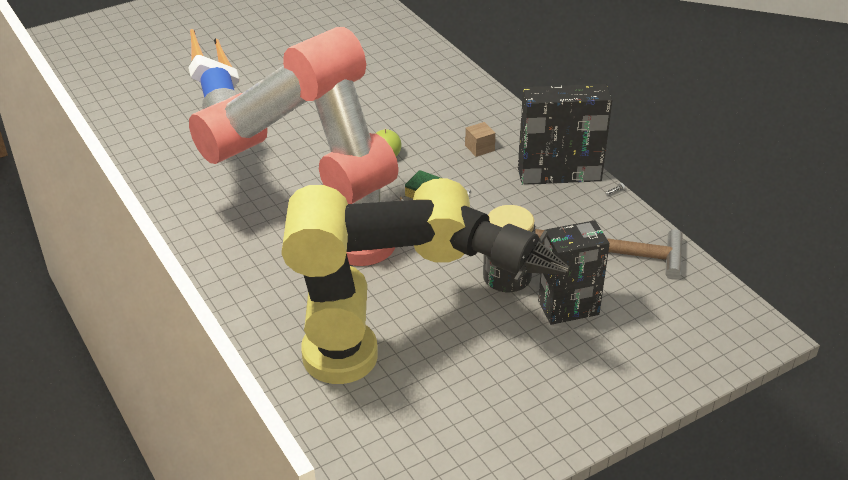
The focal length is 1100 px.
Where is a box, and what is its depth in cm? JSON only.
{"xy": [582, 276], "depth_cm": 182.1}
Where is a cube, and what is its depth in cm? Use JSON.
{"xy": [480, 139], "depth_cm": 222.4}
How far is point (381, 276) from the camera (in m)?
1.972
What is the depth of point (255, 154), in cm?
225.5
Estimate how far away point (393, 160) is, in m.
1.908
